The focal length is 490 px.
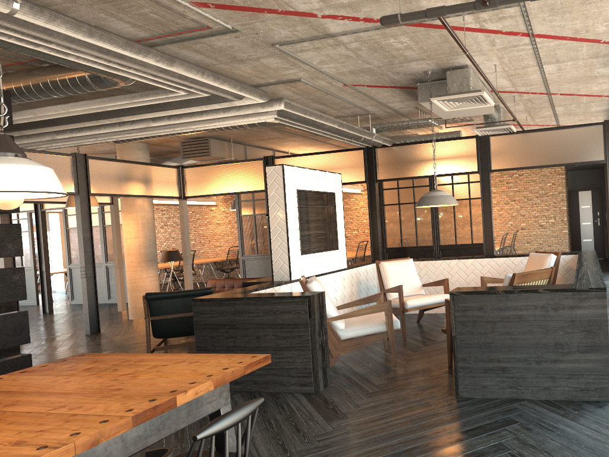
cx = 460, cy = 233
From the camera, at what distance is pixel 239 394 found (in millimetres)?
4246

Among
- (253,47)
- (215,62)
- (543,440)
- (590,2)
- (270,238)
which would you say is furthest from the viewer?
(270,238)

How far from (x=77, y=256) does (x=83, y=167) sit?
17.0 feet

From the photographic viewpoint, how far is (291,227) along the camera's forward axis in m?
5.54

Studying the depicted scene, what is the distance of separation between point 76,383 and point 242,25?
314 centimetres

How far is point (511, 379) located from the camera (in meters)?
3.72

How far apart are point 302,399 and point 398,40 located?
3303mm

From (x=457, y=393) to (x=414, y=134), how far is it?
6586mm

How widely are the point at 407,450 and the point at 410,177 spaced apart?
18.9 feet

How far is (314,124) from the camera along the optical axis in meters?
6.30

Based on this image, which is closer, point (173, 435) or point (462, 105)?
point (173, 435)

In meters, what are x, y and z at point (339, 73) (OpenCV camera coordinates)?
(-1.37, -1.79, 5.54)

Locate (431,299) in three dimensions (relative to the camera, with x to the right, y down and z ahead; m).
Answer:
(-0.37, 0.82, 6.15)

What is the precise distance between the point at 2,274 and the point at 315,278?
2.56 m

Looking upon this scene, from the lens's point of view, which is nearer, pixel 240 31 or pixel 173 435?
pixel 173 435

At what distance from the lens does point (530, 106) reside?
7783 millimetres

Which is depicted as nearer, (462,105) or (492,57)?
(492,57)

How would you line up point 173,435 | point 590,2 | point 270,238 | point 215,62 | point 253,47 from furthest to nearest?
point 270,238 > point 215,62 > point 253,47 > point 590,2 > point 173,435

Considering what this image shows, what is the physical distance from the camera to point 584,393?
3.60 meters

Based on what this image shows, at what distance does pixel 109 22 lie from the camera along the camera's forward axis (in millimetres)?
3909

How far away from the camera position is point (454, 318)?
381 cm

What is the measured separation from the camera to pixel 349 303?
5310mm

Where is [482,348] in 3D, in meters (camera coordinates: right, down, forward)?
(0.16, 0.88, 3.77)
